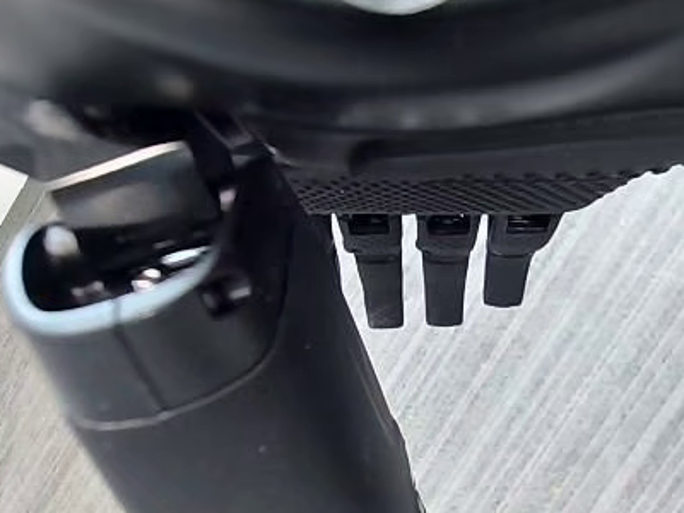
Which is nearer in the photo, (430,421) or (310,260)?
(310,260)

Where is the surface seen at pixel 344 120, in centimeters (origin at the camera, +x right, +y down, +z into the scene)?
(0.0, -1.5, 5.9)

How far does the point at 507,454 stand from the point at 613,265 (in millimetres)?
268

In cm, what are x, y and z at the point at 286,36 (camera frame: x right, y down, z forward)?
(-0.5, -2.0, 5.1)

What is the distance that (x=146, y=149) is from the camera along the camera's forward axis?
0.056 m

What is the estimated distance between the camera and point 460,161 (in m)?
0.071

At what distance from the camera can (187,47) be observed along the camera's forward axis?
52 mm

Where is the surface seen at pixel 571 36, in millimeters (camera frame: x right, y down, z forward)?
(23, -22, 49)

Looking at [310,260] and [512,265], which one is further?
[512,265]

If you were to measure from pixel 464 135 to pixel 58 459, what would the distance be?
1.314m

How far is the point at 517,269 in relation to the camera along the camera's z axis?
0.528 ft

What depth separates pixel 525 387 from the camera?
618mm

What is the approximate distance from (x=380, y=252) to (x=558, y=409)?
0.535 meters

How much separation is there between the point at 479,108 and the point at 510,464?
64.3 centimetres

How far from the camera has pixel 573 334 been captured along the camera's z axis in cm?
59.8

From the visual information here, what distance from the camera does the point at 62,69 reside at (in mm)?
54

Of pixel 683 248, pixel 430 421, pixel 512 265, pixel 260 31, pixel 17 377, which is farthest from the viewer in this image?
pixel 17 377

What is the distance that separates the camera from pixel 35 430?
1218 millimetres

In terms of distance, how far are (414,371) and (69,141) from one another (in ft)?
2.280

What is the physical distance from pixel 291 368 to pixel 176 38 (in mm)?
35

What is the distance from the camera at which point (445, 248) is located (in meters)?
0.154

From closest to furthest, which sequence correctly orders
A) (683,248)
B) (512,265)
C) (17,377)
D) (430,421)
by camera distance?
1. (512,265)
2. (683,248)
3. (430,421)
4. (17,377)

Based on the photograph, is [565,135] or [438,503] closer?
[565,135]
